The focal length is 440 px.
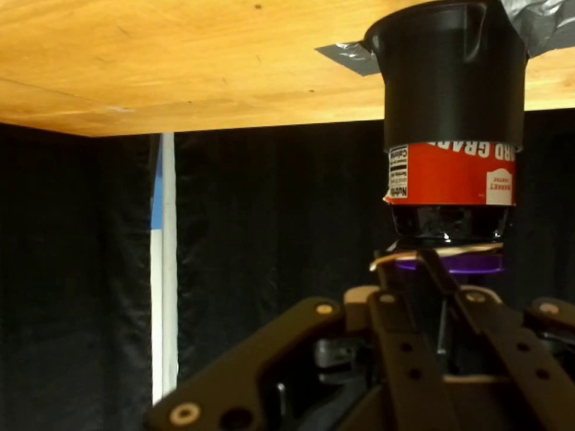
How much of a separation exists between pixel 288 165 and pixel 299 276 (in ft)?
0.705

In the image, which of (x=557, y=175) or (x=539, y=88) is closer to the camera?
(x=539, y=88)

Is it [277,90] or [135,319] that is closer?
[277,90]

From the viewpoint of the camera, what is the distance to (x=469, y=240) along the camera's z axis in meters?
0.229

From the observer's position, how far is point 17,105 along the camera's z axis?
50.3cm

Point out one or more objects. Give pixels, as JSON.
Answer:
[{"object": "rubber band", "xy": [473, 249]}]

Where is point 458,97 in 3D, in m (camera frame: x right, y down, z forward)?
(0.089, -0.061, 0.222)

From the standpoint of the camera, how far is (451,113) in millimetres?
223

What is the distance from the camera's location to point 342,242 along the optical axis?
2.637 feet

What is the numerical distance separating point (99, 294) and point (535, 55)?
0.827 meters

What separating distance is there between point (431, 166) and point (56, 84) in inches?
13.33

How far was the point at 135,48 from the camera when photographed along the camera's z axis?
0.301m

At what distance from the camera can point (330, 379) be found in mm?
120

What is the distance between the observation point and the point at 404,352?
0.093m

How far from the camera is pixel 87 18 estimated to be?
10.09 inches

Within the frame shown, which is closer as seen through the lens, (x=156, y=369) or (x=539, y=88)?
(x=539, y=88)

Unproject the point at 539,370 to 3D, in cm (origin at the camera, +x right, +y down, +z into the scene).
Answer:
(5.1, 3.1, 8.5)
